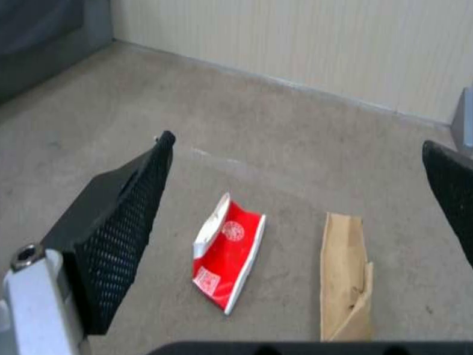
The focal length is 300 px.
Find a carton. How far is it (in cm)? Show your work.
Location: (227, 251)
Edge pixels: (204, 294), (244, 210)
Apparent size = sqrt((244 - 204)^2 + (294 - 210)^2) = 93 px
Physical size ≈ 15.0 cm
Distance = focal length * physical size / apparent size = 300 * 15.0 / 93 = 48.4 cm
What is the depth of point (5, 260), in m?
0.45
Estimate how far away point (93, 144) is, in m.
0.67
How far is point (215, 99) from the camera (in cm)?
90.1
